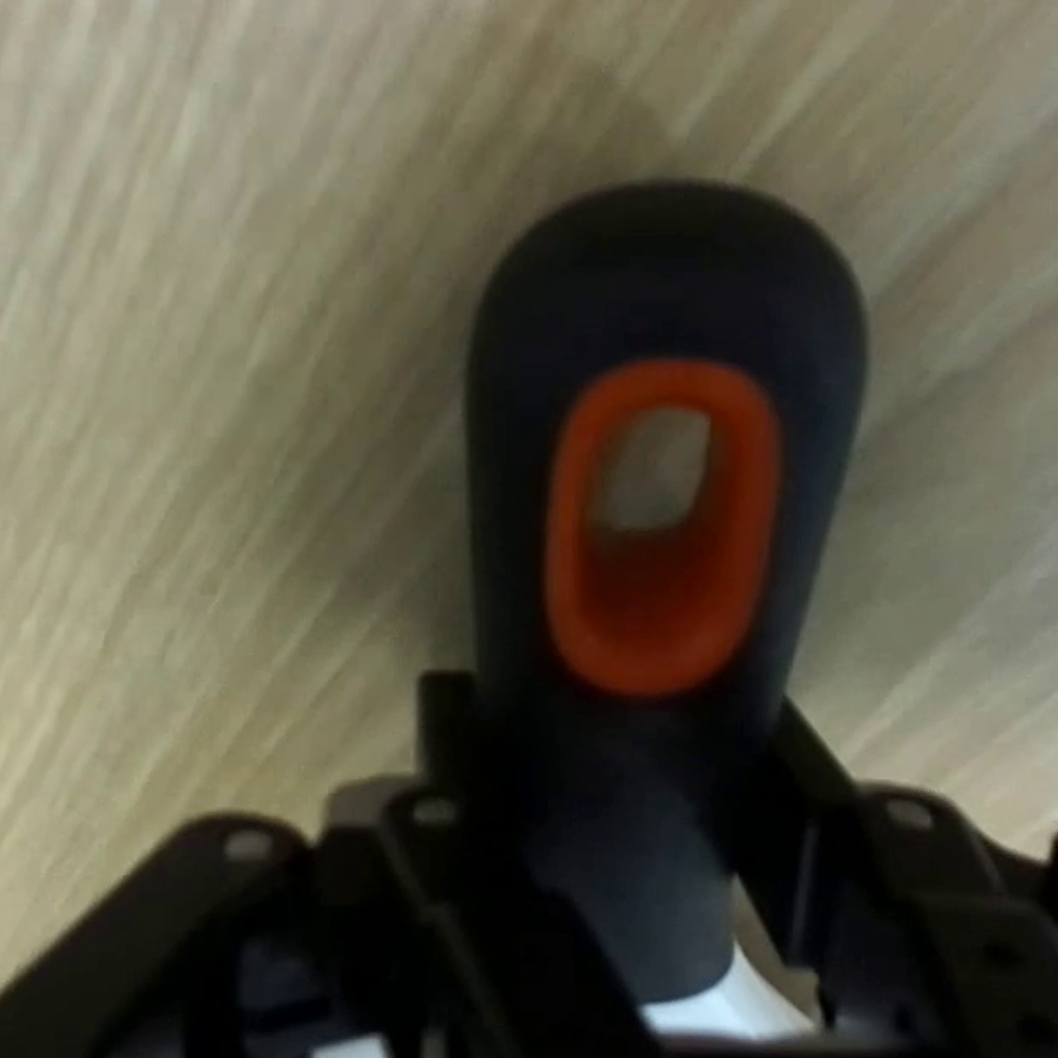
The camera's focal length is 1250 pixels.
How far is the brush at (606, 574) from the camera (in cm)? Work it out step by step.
Physical span ~ 3.6 cm
Edge pixels: (470, 543), (803, 621)
Span in pixels = sqrt((803 - 470)**2 + (621 - 543)**2) = 342 px
Depth = focal length * physical span / span in pixels = 1250 * 3.6 / 342 = 13.2 cm
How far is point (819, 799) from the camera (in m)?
0.133
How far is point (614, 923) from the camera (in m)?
0.152
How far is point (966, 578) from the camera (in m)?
0.158
